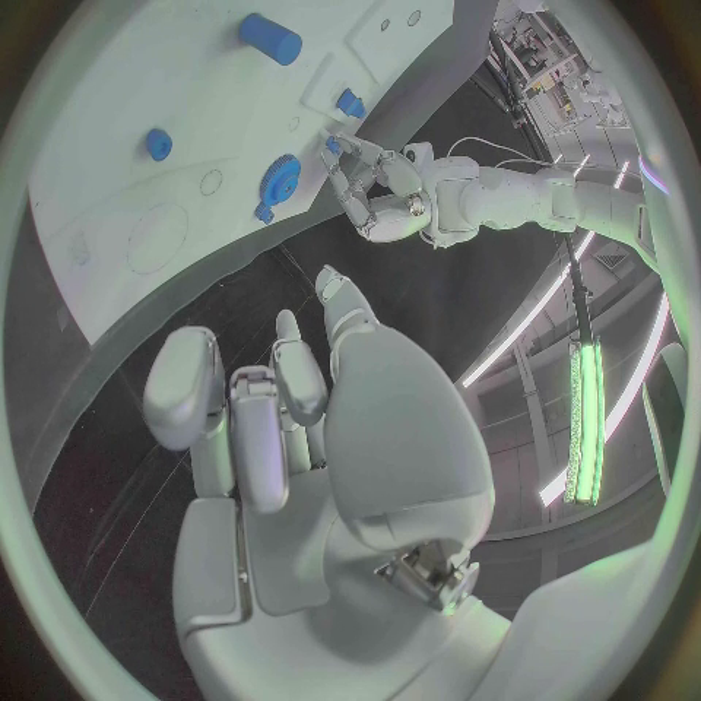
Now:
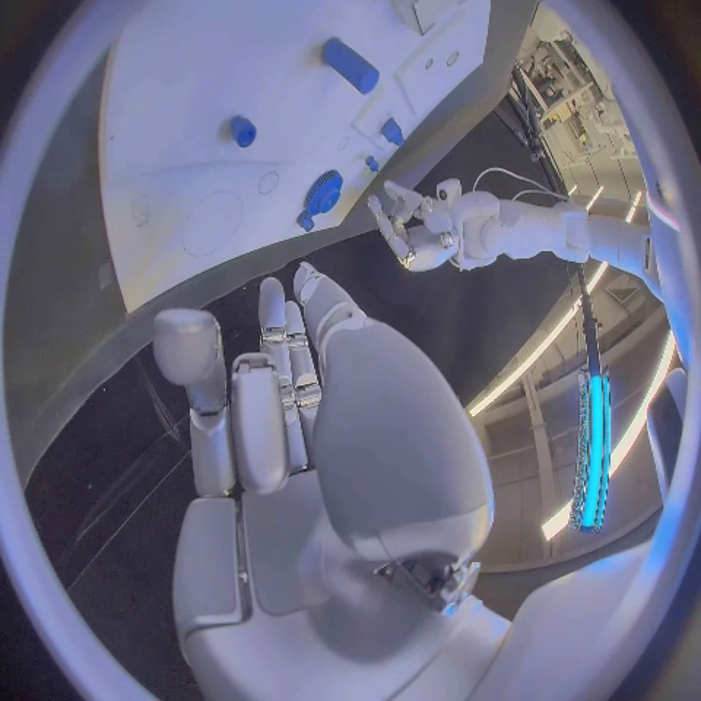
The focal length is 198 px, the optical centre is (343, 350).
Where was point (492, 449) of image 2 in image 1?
[487, 418]
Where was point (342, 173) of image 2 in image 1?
[298, 155]
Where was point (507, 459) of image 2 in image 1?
[502, 427]
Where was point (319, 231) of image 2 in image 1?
[283, 220]
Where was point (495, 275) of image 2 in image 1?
[478, 247]
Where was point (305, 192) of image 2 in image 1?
[258, 182]
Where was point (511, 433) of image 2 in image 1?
[505, 401]
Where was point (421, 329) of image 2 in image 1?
[405, 307]
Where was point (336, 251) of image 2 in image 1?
[313, 237]
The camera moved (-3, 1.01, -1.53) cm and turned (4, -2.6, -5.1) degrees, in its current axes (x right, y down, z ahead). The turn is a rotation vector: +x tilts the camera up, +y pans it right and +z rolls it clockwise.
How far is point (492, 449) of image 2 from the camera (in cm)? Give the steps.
Same point in image 1: (487, 418)
Lens distortion: too large to triangulate
Estimated depth ≈ 233.4 cm
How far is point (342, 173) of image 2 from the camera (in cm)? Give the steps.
Same point in image 1: (298, 155)
Lens distortion: too large to triangulate
Estimated depth ≈ 23.9 cm
